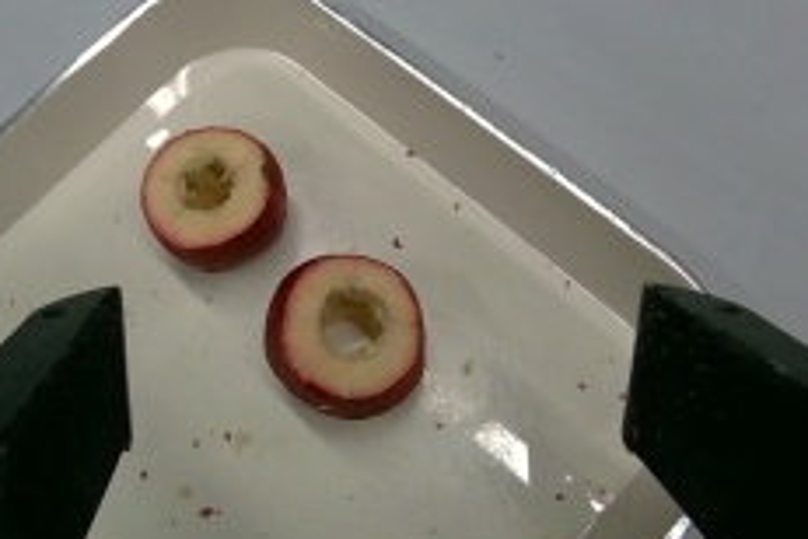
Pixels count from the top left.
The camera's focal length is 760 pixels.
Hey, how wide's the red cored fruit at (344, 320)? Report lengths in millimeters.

27

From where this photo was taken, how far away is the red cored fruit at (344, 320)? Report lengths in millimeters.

142

